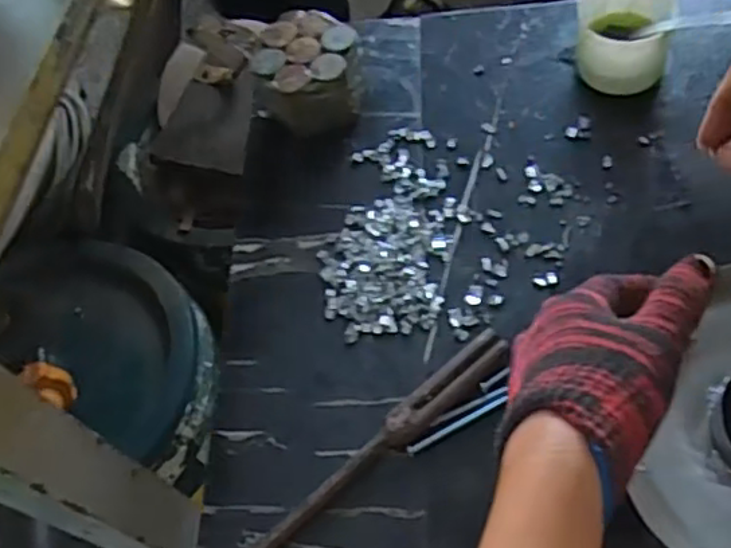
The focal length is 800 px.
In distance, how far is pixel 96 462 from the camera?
21.71 inches

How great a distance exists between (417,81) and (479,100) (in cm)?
5.1

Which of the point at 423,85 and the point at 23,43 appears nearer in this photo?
the point at 23,43

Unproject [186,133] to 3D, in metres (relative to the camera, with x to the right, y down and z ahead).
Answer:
(-0.202, -0.160, 0.923)

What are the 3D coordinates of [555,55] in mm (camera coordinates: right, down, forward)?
(141, -162, 577)

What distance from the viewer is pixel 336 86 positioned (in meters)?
0.545

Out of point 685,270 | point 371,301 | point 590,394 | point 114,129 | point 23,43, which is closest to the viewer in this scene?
point 590,394

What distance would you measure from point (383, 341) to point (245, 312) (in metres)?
0.094

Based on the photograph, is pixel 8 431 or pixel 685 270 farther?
pixel 8 431

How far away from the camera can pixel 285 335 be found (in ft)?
1.654

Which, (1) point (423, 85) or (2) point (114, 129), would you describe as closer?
(1) point (423, 85)

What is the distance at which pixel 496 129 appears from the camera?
0.553 metres

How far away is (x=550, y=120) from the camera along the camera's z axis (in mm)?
547

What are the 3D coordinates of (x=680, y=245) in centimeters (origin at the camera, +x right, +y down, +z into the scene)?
(19.8, -1.8, 48.6)

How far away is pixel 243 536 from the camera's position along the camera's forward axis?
443mm

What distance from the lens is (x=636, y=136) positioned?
20.90 inches

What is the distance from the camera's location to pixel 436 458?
44.1cm

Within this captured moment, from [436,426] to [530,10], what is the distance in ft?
1.125

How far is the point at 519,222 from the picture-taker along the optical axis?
512mm

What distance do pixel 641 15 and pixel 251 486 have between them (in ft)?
1.364

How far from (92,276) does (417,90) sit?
436 millimetres

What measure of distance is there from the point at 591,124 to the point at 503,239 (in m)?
0.110

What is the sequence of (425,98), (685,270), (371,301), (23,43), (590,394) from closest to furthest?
(590,394)
(685,270)
(23,43)
(371,301)
(425,98)
